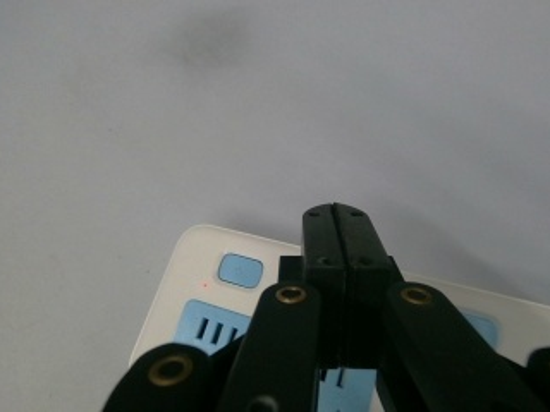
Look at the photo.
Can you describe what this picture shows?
A closed black gripper is held over a white device with blue buttons and slotted blue panels, lying on a pale grey surface.

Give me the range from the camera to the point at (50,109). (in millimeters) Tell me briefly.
Close to 253 millimeters.

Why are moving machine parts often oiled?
Oil reduces friction and wear between parts that rub together.

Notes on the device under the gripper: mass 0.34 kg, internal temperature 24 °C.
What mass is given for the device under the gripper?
0.34 kg

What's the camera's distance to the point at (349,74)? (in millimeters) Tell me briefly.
Close to 200 millimeters.

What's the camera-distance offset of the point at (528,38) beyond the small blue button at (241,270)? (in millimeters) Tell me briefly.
The point at (528,38) sits 34 millimeters further back.

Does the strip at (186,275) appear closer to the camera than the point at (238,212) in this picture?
Yes

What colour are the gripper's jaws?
Black

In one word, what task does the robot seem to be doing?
Pressing

